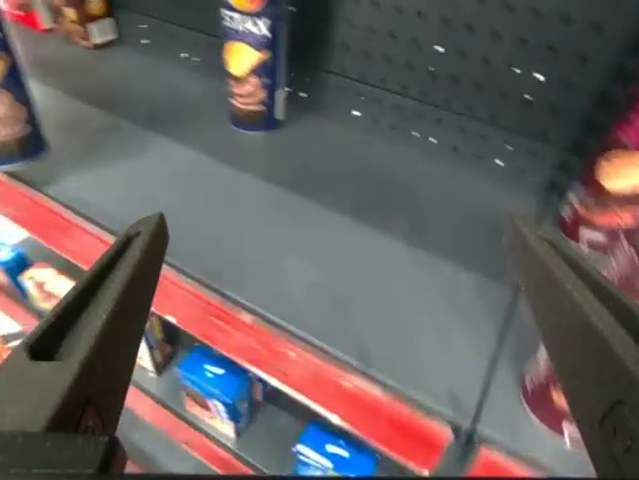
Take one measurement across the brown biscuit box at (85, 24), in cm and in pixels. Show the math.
Actual span: about 8.0 cm
Edge pixels: (57, 24), (115, 24)
Apparent span = 115 - 57 = 58 px
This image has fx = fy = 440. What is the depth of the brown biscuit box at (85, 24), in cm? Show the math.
Distance from the camera = focal length * actual span / apparent span = 440 * 8.0 / 58 = 60.7 cm
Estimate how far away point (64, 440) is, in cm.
6.2
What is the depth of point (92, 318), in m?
0.086
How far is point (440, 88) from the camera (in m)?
0.482
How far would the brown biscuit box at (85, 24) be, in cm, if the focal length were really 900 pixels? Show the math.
Distance from the camera = focal length * actual span / apparent span = 900 * 8.0 / 58 = 124.1 cm
